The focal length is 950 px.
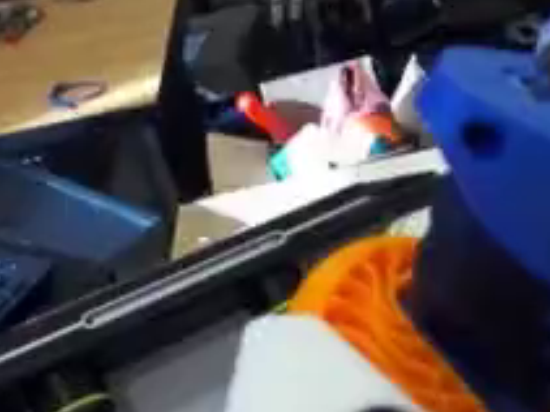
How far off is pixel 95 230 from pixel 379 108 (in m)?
0.359

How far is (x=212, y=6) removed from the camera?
10.268 ft

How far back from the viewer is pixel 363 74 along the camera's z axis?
45.23 inches

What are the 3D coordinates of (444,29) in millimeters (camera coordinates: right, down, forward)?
(484, -511, 2727)

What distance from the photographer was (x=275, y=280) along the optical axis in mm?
307

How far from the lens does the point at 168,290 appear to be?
11.67 inches

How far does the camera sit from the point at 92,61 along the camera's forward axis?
1.642m

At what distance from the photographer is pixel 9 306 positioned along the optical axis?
2.703 ft

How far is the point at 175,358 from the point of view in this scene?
30.4 cm

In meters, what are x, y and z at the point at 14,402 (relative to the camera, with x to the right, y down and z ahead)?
(-0.074, 0.058, 0.311)

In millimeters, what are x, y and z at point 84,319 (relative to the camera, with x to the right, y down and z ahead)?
(-51, 32, 289)

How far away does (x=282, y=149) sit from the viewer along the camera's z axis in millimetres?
1208

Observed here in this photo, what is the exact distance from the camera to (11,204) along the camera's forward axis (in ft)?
3.235
